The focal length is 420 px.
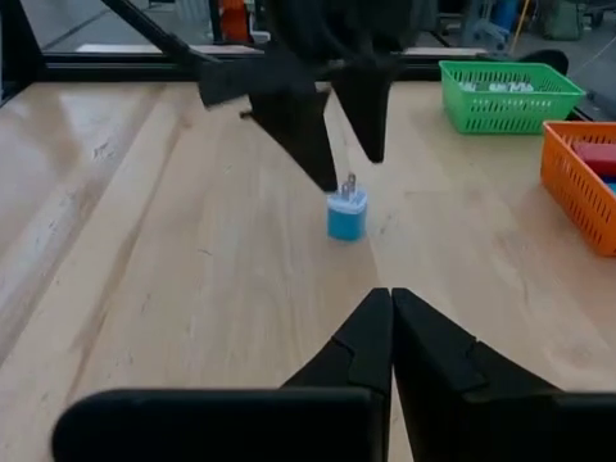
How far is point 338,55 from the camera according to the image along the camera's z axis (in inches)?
10.48

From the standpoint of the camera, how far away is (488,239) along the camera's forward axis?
0.342m

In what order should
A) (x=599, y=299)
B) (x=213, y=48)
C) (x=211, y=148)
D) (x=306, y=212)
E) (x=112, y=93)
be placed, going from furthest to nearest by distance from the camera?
(x=213, y=48) > (x=112, y=93) > (x=211, y=148) > (x=306, y=212) > (x=599, y=299)

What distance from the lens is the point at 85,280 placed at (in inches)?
12.51

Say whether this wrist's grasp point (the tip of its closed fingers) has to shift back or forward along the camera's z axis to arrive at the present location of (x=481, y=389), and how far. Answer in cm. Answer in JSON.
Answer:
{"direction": "back", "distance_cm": 5.2}

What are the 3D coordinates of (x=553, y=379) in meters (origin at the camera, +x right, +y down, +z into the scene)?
(0.149, 0.090, 0.238)

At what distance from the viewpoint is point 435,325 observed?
0.079m

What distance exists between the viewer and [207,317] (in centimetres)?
28.7

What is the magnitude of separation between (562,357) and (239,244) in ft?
0.811

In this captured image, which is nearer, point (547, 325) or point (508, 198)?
point (547, 325)

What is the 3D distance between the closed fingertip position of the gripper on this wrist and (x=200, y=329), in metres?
0.200

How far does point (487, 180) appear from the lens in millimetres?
415

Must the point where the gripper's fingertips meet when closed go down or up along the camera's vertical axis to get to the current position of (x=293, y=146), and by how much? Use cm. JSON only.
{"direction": "up", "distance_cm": 7.5}

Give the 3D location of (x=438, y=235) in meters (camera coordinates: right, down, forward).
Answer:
(0.112, 0.004, 0.348)

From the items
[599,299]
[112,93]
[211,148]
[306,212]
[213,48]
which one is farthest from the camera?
[213,48]

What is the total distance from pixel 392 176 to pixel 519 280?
0.169 m

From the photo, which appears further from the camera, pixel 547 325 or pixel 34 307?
pixel 34 307

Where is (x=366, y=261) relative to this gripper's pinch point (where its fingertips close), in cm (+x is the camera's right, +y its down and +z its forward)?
(2.5, 0.5, 21.7)

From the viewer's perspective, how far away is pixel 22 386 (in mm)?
253

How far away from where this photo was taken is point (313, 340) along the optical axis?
269 millimetres

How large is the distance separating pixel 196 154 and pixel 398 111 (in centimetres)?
26.8

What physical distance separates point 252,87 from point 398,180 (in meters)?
0.232

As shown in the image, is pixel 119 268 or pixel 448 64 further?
pixel 448 64

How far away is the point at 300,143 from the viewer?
0.904 feet

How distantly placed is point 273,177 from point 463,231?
19.1 cm

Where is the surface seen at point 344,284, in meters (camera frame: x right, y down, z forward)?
(0.028, 0.039, 0.307)

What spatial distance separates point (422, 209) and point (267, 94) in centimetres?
20.0
